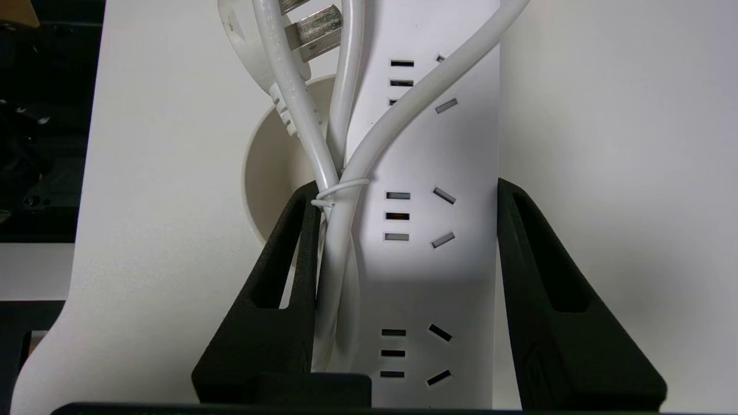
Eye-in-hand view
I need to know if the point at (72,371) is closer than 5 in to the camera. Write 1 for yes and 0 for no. 0
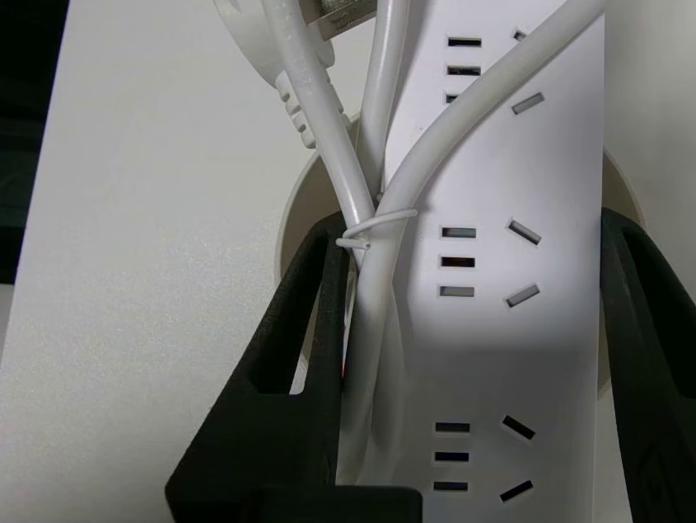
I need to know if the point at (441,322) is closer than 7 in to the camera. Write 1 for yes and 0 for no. 1
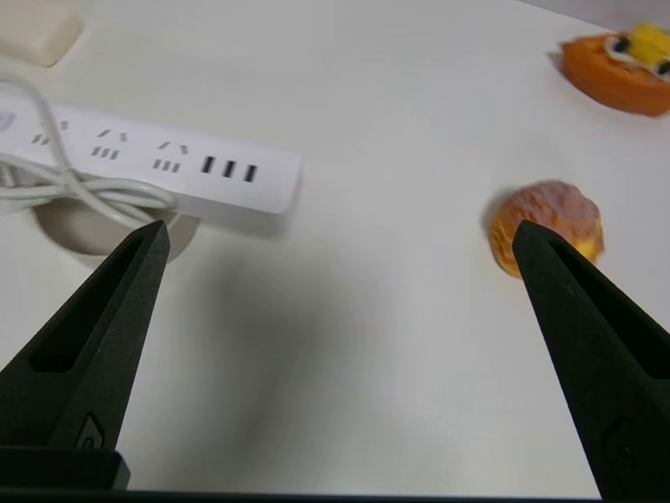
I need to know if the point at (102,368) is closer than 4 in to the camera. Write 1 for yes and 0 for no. 1
